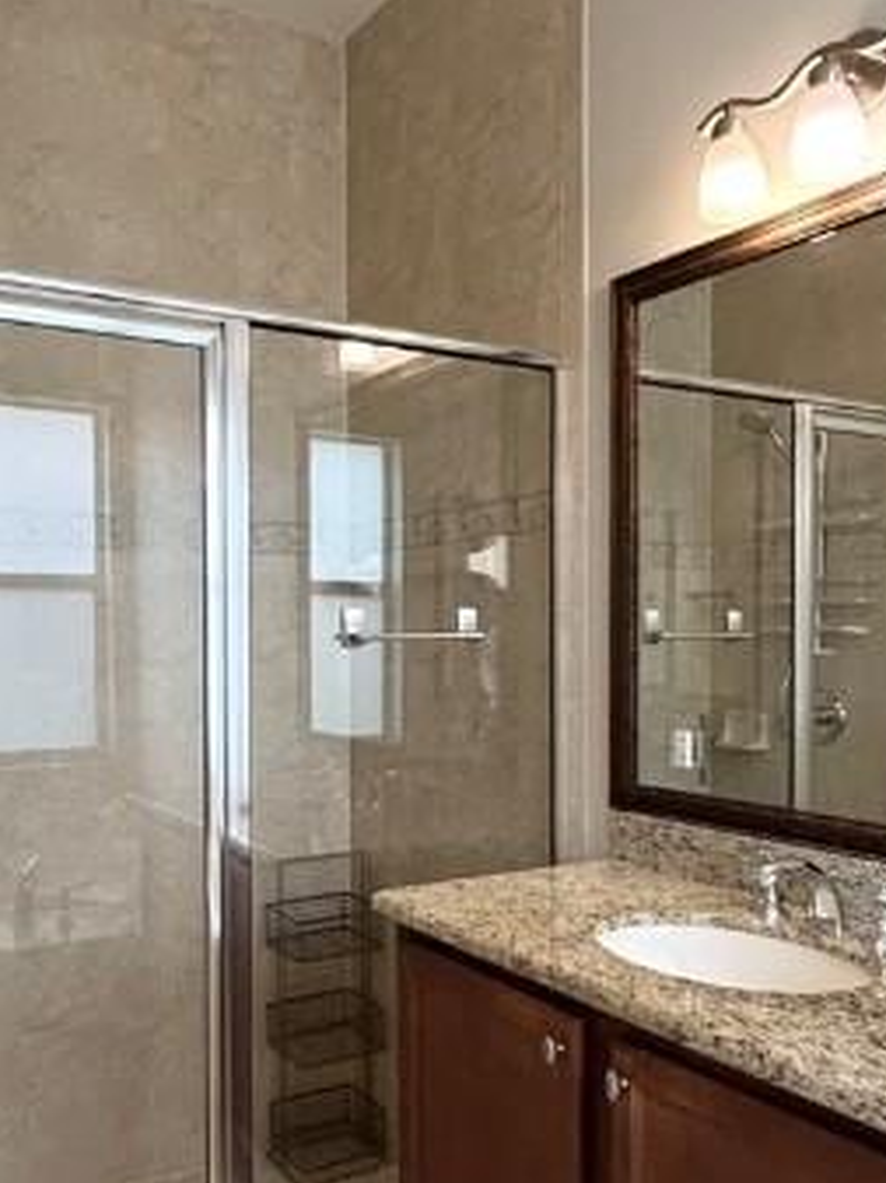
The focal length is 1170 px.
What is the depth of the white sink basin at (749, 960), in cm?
170.9
